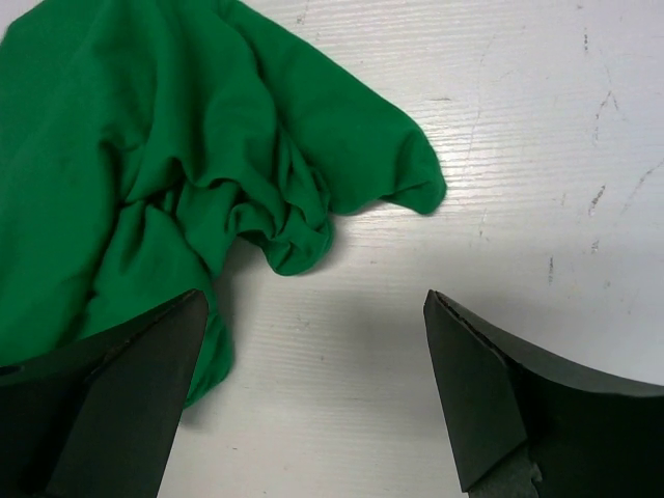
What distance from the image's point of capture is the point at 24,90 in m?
0.24

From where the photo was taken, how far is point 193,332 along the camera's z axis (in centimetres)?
13.6

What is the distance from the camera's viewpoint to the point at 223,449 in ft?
0.90

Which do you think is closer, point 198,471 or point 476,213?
point 476,213

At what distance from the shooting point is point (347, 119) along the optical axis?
21.9cm

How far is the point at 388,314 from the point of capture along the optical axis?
24.1 cm

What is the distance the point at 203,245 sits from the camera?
0.21 meters

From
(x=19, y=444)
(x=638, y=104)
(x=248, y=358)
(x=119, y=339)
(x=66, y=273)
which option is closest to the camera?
(x=19, y=444)

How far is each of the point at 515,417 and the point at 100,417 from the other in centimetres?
8.3

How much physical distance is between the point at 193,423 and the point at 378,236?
18.1 centimetres

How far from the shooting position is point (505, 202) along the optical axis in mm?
221

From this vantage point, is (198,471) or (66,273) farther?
(198,471)

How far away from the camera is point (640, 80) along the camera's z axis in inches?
7.95

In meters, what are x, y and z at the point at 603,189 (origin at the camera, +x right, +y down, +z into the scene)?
(0.141, -0.034, 0.210)

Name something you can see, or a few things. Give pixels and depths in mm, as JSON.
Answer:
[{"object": "green sleeve", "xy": [342, 145], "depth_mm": 217}]

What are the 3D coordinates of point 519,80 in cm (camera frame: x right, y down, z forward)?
(10.0, -9.3, 21.4)

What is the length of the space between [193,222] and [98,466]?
14.6cm

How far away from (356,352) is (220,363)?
84 mm
